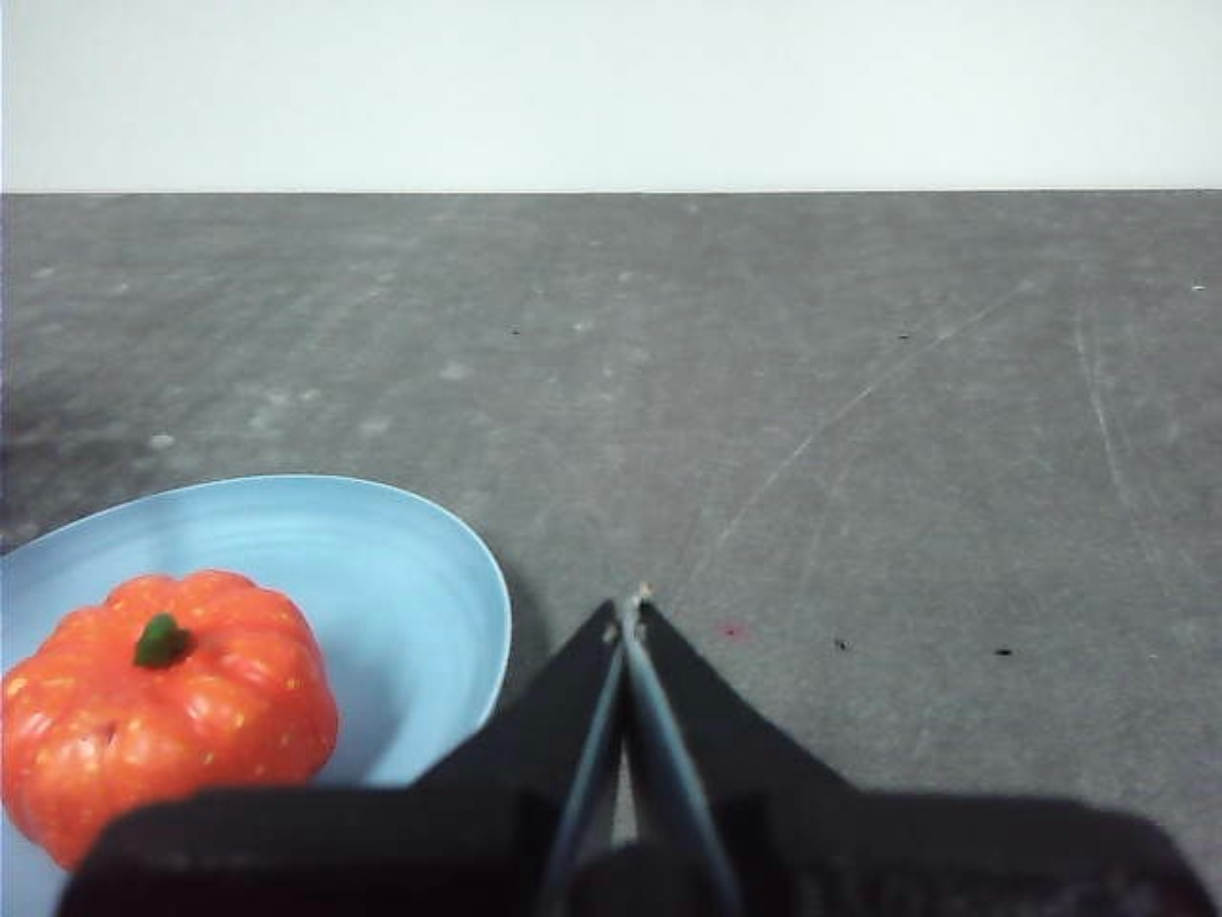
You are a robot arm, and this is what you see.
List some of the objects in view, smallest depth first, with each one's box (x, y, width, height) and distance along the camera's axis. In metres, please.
- orange toy pumpkin: [2, 571, 336, 298]; 0.207 m
- light blue plate: [0, 476, 510, 441]; 0.306 m

